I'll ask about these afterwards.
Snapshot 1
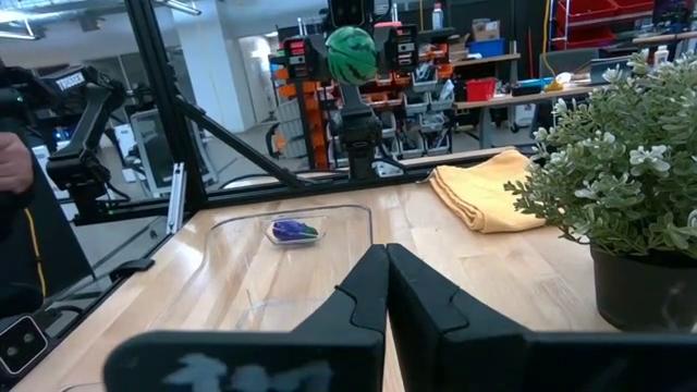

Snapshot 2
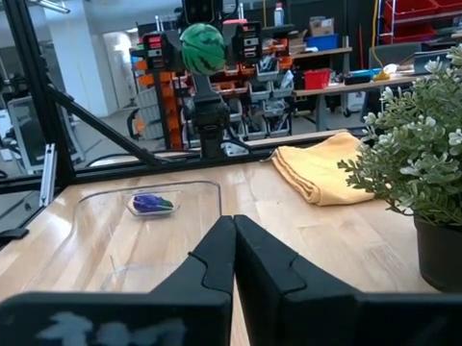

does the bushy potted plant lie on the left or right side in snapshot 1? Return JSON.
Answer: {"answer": "right"}
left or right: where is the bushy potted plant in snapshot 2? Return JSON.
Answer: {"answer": "right"}
